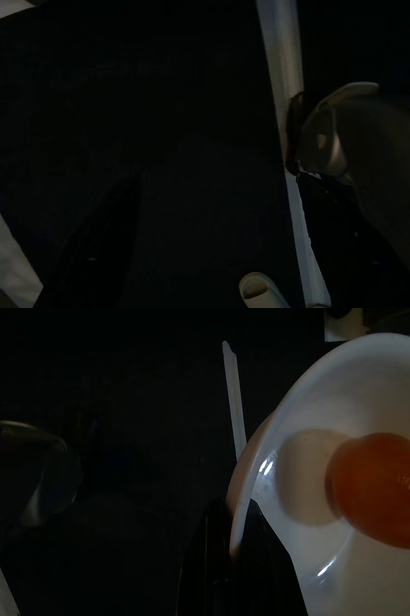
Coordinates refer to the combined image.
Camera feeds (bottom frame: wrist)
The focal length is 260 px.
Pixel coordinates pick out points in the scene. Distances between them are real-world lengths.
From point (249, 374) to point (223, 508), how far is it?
1.947 ft

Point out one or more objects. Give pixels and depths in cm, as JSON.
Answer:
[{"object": "orange round fruit", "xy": [376, 481], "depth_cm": 11.2}, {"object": "white bowl", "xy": [308, 494], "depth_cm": 13.2}]

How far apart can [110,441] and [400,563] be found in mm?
605

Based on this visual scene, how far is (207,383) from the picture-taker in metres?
0.625

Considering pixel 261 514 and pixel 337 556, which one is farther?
pixel 337 556

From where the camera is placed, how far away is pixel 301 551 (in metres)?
0.136

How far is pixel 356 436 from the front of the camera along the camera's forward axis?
0.133 m

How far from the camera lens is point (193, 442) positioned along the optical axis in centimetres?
64.2

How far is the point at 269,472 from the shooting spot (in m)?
0.120

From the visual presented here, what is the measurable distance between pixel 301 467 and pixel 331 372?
0.196 feet

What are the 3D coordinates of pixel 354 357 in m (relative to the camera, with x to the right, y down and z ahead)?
(0.045, -0.030, 0.077)

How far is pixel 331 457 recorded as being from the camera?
13.4 cm

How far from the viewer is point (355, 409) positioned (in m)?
0.125

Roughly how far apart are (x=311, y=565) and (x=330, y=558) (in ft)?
0.045

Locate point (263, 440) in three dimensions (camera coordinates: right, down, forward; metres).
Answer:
(0.015, -0.005, 0.069)

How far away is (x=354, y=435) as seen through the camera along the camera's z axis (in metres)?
0.133

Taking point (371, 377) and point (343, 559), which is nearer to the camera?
point (371, 377)

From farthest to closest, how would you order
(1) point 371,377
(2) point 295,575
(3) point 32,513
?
1. (3) point 32,513
2. (1) point 371,377
3. (2) point 295,575
